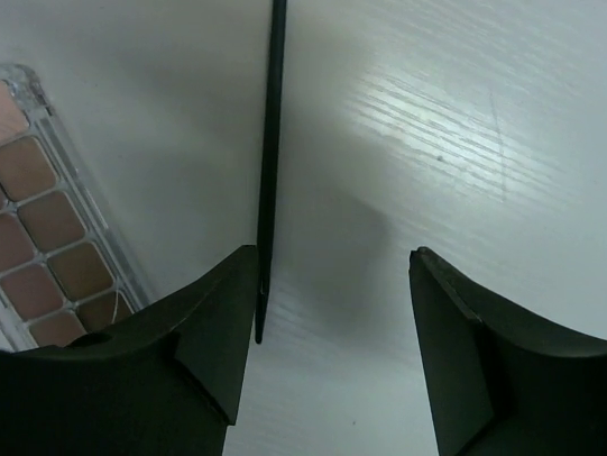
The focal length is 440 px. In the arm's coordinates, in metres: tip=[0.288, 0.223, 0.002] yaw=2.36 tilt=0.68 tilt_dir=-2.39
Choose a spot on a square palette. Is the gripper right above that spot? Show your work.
Square palette: at (57, 276)
Going straight down, the gripper lands at: (332, 237)
Error right in the image ≈ -0.104 m
Error up in the image ≈ -0.013 m
Image right, in the arm's axes = (cos(yaw), sin(yaw)) = (cos(2.36), sin(2.36)) = (-0.710, 0.704)
Image up, in the arm's axes = (-sin(yaw), cos(yaw)) = (-0.704, -0.710)
Move = error right × image right + error up × image up = -0.104 × (-0.710, 0.704) + (-0.013) × (-0.704, -0.710) = (0.083, -0.064) m
New position = tip + move = (0.288, 0.223) + (0.083, -0.064) = (0.371, 0.159) m
Distance to move = √(0.083² + (-0.064)²) = 0.105 m
Lined up (within 0.02 m)? 0.105 ≥ 0.02, so no
